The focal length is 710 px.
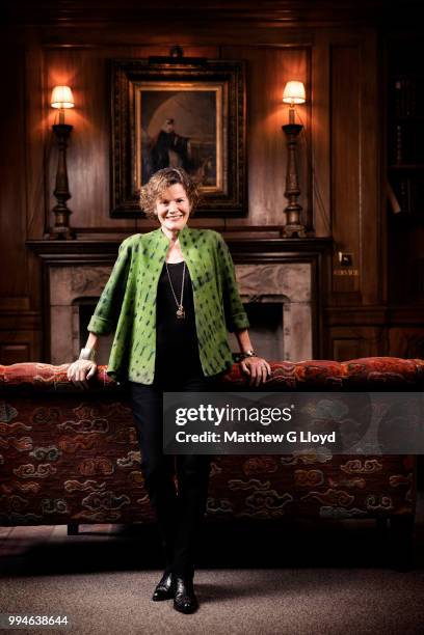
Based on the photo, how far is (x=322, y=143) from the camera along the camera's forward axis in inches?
214

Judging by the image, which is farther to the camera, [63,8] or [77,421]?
[63,8]

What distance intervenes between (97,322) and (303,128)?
140 inches

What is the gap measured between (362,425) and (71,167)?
3583 mm

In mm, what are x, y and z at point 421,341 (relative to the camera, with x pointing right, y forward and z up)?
(1583, 5375, -185)

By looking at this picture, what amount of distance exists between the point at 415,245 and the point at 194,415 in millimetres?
3872

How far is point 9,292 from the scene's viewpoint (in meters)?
5.33

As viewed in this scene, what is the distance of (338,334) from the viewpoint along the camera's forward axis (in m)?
5.38

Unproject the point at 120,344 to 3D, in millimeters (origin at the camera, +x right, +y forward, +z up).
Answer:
(-299, 2311, -89)

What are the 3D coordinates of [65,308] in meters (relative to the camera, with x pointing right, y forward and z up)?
(-1.08, 5.25, 0.07)

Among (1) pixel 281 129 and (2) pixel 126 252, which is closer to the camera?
(2) pixel 126 252

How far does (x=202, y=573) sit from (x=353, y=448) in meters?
0.71

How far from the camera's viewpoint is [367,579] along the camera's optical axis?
2.50m

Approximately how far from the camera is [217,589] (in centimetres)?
243

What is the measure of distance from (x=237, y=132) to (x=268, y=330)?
1535 millimetres

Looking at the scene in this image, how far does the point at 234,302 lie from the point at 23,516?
1.07 metres

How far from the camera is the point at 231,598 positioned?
2.36 m

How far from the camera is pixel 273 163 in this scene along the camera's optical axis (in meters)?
5.45

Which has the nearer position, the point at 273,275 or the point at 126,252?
the point at 126,252

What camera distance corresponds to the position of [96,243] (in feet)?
16.9

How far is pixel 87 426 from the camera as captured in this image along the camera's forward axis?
254 cm
